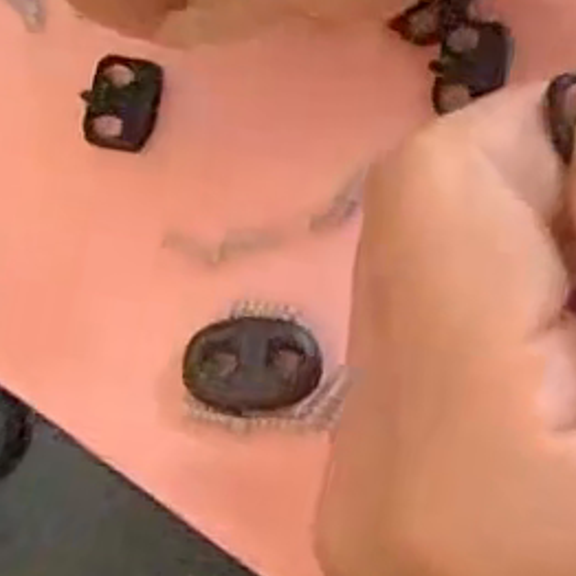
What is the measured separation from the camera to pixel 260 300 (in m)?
0.205

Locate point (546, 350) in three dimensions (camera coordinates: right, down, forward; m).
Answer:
(0.028, 0.007, 0.132)

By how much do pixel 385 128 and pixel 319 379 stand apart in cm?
4.5

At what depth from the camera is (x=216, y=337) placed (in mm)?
200

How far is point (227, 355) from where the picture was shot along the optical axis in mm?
199

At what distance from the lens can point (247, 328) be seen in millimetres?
201

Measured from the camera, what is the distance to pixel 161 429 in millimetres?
197

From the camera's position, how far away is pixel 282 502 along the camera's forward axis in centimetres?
19.5

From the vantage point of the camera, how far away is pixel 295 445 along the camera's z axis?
199 mm

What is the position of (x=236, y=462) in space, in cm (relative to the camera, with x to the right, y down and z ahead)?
(-0.8, 2.7, 19.7)

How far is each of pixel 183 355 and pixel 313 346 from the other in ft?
0.069

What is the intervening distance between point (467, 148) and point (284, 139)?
0.075 meters

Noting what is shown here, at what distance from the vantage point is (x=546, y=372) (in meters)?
0.131

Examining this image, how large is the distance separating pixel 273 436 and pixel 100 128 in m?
0.060

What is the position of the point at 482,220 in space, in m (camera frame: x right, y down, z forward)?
(0.022, -0.008, 0.137)

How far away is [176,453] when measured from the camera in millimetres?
196

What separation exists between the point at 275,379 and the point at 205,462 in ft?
0.057

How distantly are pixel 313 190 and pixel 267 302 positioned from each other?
21mm
